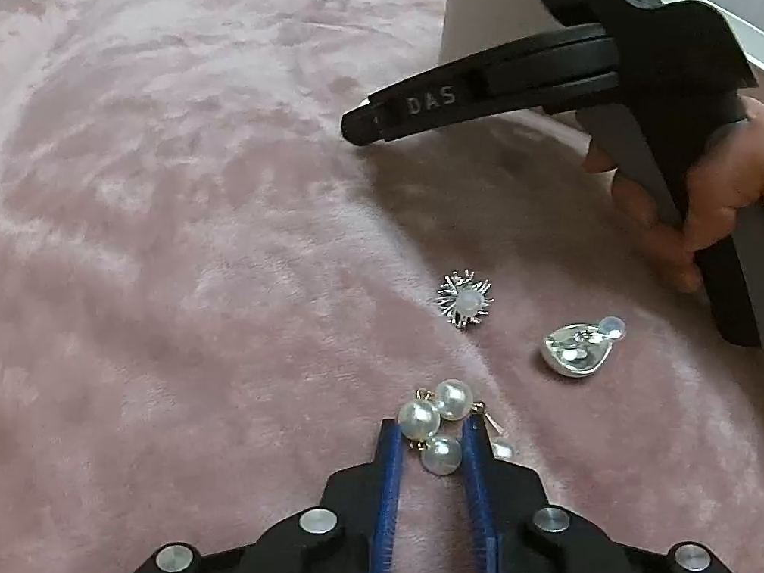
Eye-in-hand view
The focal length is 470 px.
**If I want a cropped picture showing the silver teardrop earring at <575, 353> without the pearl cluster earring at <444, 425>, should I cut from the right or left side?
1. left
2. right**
1

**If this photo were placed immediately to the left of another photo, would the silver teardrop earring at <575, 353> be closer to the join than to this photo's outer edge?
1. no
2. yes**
2

